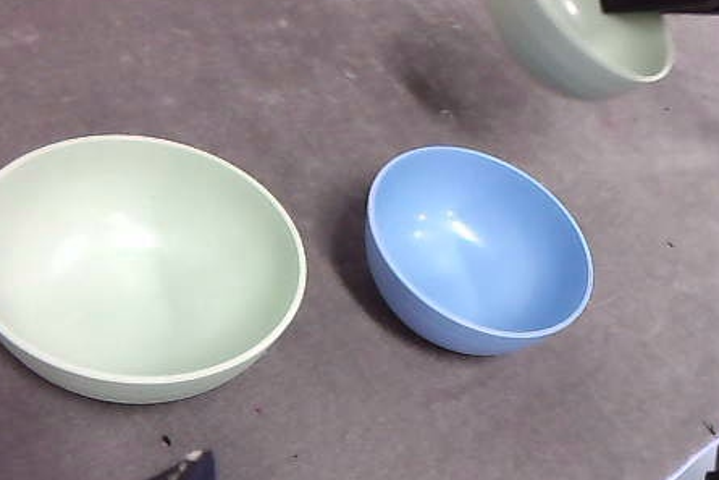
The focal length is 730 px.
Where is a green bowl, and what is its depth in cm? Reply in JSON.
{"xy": [131, 269], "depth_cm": 37.2}
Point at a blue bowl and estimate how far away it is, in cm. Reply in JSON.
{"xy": [480, 252], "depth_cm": 47.4}
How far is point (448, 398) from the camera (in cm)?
40.8
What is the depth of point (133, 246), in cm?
37.5
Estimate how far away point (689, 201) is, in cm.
62.2
